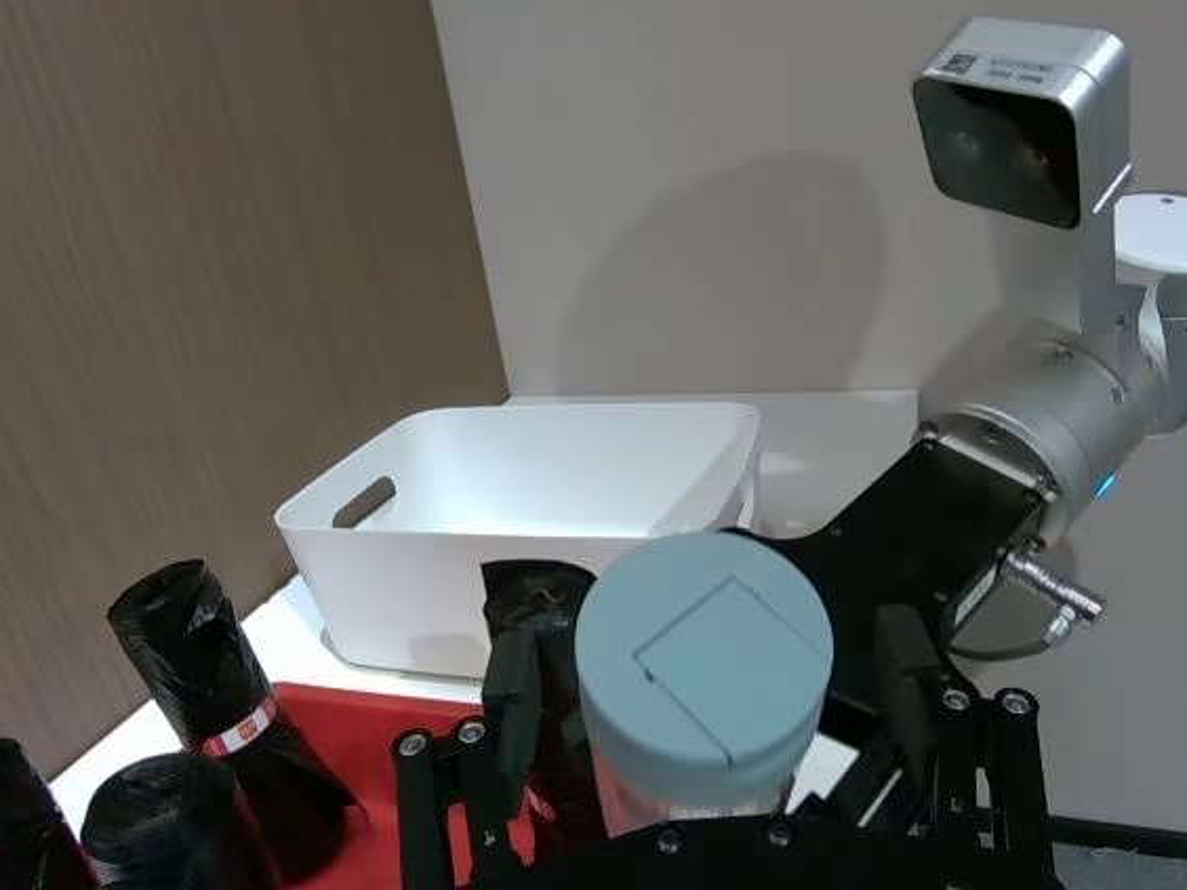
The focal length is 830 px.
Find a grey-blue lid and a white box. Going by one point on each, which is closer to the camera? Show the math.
Grey-blue lid: pixel (703, 636), depth ~ 16.1 cm
White box: pixel (455, 491), depth ~ 69.3 cm
Comparison: 16.1 < 69.3
Closer to the camera: grey-blue lid
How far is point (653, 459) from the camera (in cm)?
66.0
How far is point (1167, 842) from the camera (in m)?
1.087
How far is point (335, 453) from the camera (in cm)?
73.4
